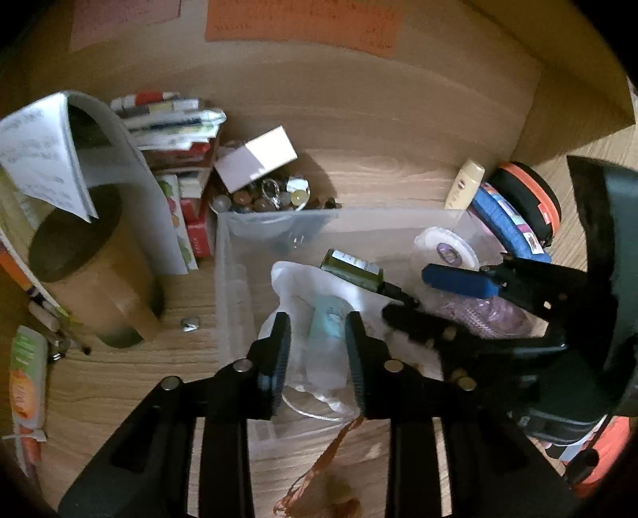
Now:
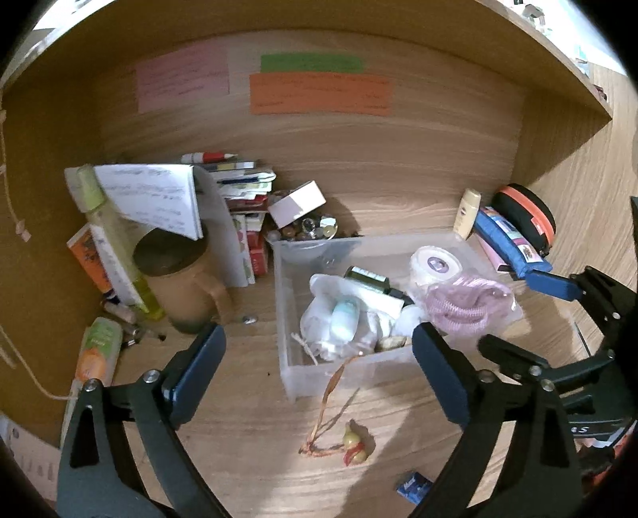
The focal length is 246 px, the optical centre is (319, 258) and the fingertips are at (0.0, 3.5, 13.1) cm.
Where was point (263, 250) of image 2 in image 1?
[207, 223]
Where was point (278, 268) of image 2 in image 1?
[221, 257]
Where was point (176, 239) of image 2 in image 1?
[76, 219]
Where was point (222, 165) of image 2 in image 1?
[155, 107]
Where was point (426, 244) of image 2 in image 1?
[427, 222]
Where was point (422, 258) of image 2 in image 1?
[430, 243]
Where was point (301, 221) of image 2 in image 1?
[260, 183]
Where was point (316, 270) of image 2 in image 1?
[279, 251]
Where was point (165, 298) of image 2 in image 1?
[71, 307]
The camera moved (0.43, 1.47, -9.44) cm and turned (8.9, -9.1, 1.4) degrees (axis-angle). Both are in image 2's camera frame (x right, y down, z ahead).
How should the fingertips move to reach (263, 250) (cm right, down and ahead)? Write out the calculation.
Match in image 1: (207, 223)
Lens distortion: too large to triangulate
Estimated depth ≈ 32.1 cm
Right of the camera = (x − centre x) × depth ÷ focal length = (263 − 319) × 32.1 ÷ 246 = -7.3 cm
Down from the camera = (y − centre y) × depth ÷ focal length = (250 − 258) × 32.1 ÷ 246 = -1.0 cm
From the fingertips = (right, down, depth) − fingertips = (-7.3, -1.0, 32.1) − (0.0, 3.5, 13.1) = (-7.3, -4.5, 19.0) cm
Between the fingers? no
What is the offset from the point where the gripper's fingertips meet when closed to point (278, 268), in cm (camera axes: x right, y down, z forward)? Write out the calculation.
Match in image 1: (221, 257)
Lens distortion: small
With the camera's turn undone = (221, 257) rotated by (-8.9, 9.1, -1.4) degrees = (264, 297)
Disparity in y = 297 − 268 = 29 px
Pixels from centre = 297 − 258 = 39 px
Depth = (focal length × move down − pixels from centre × move ahead) ÷ disparity = (246 × 1.47 − 39 × (-9.44)) ÷ 29 = (361.62 − (-368.16)) ÷ 29 = 729.78 ÷ 29 = 25.2 cm
Right of the camera = (x − centre x) × depth ÷ focal length = (278 − 319) × 25.2 ÷ 246 = -4.2 cm
Down from the camera = (y − centre y) × depth ÷ focal length = (268 − 258) × 25.2 ÷ 246 = 1.0 cm
From the fingertips = (right, down, depth) − fingertips = (-4.2, 1.0, 25.2) − (0.0, 3.5, 13.1) = (-4.2, -2.5, 12.1) cm
Between the fingers? no
